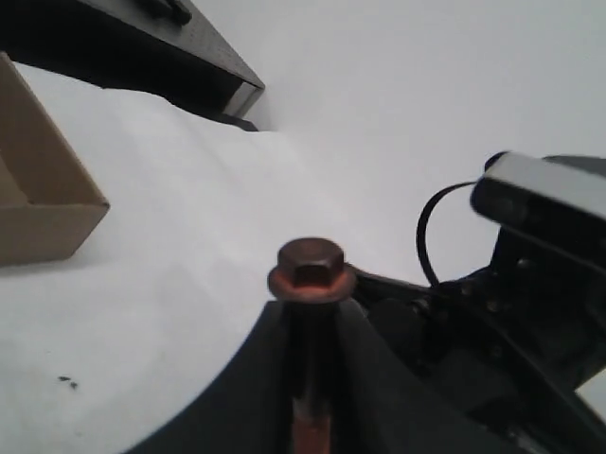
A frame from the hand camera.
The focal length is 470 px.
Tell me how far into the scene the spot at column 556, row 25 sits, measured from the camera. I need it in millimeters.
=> I'd estimate 630 millimeters.
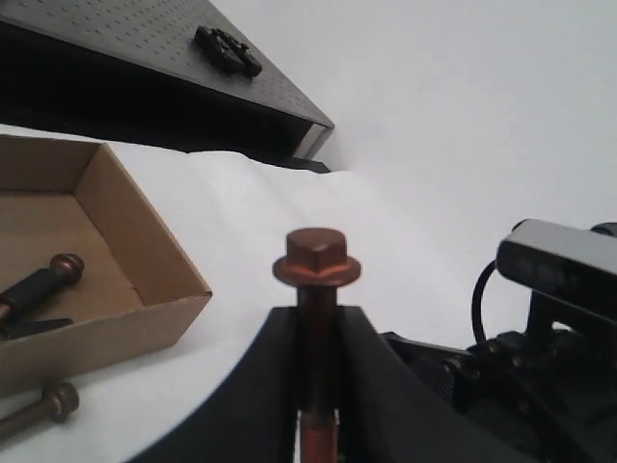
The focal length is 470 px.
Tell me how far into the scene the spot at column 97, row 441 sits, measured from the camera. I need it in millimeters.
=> I'd estimate 238 millimeters.
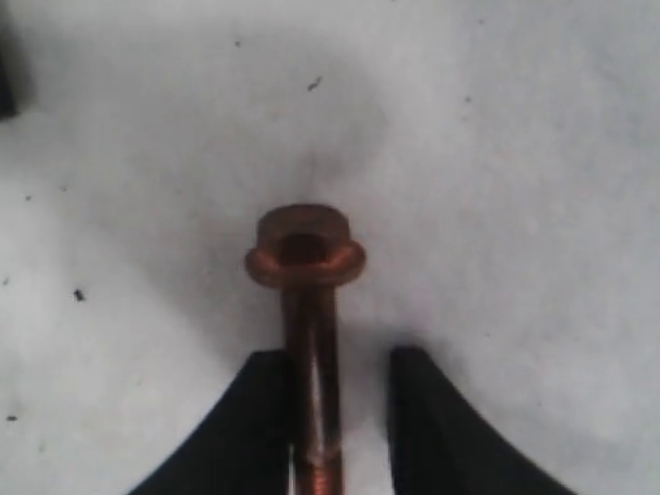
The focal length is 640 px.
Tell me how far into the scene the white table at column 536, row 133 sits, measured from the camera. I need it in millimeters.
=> I'd estimate 105 millimeters.
